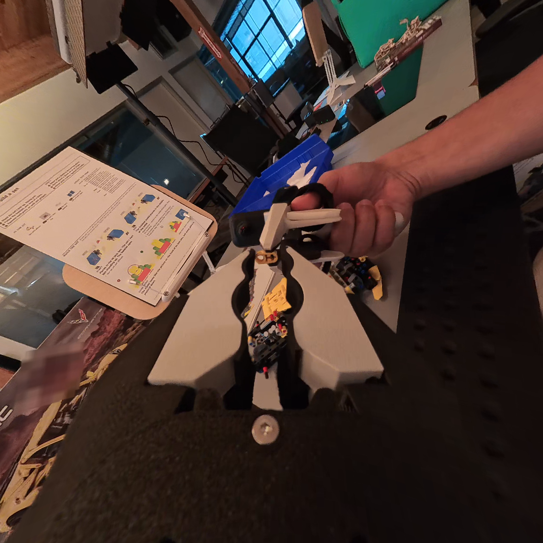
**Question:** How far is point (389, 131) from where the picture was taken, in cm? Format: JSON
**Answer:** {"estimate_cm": 55.2}

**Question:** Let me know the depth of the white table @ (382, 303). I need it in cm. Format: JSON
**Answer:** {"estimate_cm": 28.9}

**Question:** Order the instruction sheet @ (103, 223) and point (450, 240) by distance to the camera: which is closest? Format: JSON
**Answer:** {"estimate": "point (450, 240)"}

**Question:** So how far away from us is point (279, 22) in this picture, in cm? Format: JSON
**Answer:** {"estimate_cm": 460.2}

